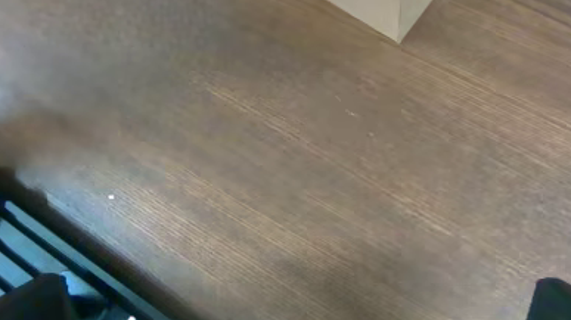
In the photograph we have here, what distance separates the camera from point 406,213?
337mm

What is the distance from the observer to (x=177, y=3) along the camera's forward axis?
41.5cm

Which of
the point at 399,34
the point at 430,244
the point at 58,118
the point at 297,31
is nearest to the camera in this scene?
the point at 430,244

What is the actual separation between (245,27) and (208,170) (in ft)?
0.41

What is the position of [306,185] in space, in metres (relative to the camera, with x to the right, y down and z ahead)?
(0.016, 0.018, 0.356)

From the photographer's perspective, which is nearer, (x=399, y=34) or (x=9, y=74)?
(x=399, y=34)

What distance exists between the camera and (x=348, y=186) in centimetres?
34.9

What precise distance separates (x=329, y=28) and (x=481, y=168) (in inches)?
6.26

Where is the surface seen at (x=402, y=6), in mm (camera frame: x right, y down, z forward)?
(79, -104, 314)

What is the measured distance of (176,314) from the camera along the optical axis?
355 millimetres

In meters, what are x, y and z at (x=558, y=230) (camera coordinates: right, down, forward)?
(0.181, 0.047, 0.314)

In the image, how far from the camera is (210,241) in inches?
14.25

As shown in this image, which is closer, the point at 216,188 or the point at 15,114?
the point at 216,188

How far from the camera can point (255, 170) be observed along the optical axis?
1.203 ft

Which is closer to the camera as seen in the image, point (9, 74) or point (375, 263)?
point (375, 263)

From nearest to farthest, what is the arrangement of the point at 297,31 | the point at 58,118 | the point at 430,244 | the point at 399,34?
the point at 430,244, the point at 399,34, the point at 297,31, the point at 58,118

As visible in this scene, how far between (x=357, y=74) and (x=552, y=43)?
145mm

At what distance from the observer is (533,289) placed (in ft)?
1.02

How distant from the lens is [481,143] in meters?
0.34

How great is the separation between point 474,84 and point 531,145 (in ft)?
0.19

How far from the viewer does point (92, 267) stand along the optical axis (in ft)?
1.18

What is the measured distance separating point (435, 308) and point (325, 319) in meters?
0.07

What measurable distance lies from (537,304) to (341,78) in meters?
0.29
